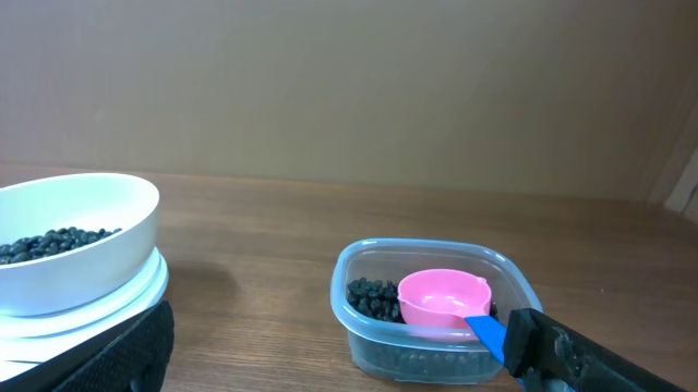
- How far back from the lens is the pink scoop @ (x=444, y=296) (millimeters)? Roughly is fine. Leave out the unit.
= 309
- Along the viewing direction, how far away is the point at (x=158, y=105) (millimeters)? Roughly is fine. Leave out the unit.
= 599
- depth of the point at (x=468, y=83)
Give it in millimeters. Roughly is fine. Leave out the unit.
= 564
- Tell me the distance from the viewpoint to the point at (x=25, y=227). Give it in millimeters. Roughly is fine. Leave out the unit.
= 347
- If I'm looking through this camera, how far away is the point at (x=603, y=153) (millimeters)? Roughly is fine. Leave out the unit.
= 602
- Does the point at (x=340, y=208) fall at a range of less than 1000 millimetres from the camera? Return a boolean.
= true
- Given 350 millimetres, is the point at (x=341, y=176) nearer the camera than that? Return a boolean.
= false
